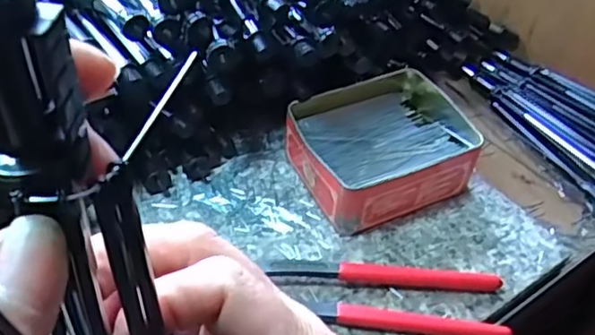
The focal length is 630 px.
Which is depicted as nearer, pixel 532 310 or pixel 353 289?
pixel 353 289

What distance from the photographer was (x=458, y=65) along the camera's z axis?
2.010 feet

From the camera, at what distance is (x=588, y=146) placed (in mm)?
504

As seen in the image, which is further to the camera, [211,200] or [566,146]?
[566,146]

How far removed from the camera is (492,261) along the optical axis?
1.411 feet

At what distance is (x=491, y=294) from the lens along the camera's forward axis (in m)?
0.41

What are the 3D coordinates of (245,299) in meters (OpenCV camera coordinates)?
(-0.014, 0.035, 0.164)

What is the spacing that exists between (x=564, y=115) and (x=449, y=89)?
11.3 cm

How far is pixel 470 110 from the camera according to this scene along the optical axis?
579mm

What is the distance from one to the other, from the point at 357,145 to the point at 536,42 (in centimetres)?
25.2

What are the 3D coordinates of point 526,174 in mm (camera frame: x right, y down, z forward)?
(191, 6, 522)

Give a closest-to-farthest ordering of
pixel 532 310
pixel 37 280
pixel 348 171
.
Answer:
pixel 37 280, pixel 348 171, pixel 532 310

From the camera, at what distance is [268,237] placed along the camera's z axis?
0.43 m

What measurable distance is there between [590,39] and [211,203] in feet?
1.20

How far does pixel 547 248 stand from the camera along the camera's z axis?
438mm

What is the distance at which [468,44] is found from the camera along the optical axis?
642mm

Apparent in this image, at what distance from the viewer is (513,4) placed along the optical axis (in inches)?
23.95

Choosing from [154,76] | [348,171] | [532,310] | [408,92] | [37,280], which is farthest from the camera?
[532,310]

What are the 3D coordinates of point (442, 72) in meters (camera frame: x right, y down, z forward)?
(0.143, -0.094, 0.618)

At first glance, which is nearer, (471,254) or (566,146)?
(471,254)

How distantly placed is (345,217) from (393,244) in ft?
0.14

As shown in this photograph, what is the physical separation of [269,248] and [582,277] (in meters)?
0.69

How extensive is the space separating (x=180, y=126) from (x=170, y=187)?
51 mm
